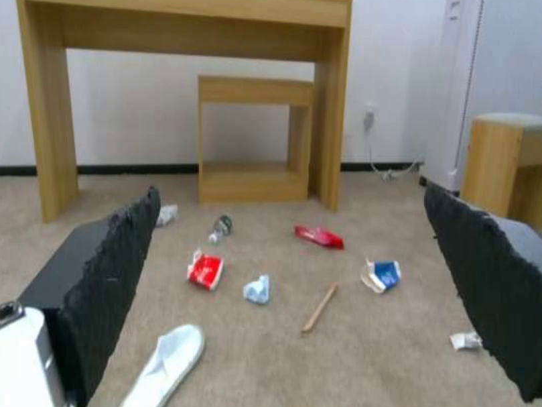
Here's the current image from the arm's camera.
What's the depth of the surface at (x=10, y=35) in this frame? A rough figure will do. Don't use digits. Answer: One hundred seventy-three centimetres.
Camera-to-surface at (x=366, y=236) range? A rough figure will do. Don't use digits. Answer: One hundred forty-five centimetres.
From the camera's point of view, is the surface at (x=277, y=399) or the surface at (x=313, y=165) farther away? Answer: The surface at (x=313, y=165).
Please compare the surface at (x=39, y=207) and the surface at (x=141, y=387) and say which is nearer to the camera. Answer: The surface at (x=141, y=387).
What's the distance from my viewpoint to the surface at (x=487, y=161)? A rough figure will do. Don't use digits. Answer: One hundred fifty-three centimetres.
